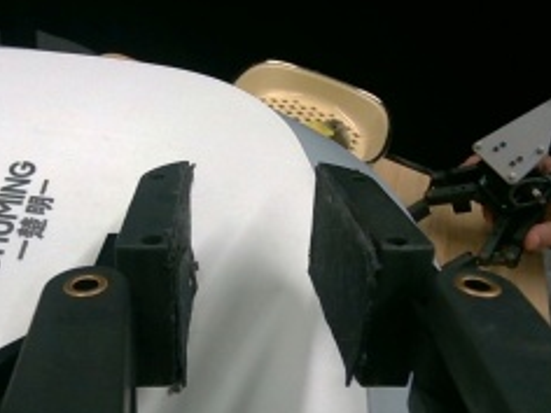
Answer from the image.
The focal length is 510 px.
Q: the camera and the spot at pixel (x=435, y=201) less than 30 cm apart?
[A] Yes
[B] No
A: [B]
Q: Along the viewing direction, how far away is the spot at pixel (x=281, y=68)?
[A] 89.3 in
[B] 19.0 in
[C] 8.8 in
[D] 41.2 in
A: [B]
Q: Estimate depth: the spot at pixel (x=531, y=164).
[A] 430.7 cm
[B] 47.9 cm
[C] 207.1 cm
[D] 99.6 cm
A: [B]
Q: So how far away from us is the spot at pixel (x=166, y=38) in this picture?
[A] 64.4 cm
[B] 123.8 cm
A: [B]
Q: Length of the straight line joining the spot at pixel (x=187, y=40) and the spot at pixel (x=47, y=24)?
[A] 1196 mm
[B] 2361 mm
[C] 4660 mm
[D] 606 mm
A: [D]
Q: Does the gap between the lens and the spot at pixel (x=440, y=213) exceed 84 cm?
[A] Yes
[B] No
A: [B]
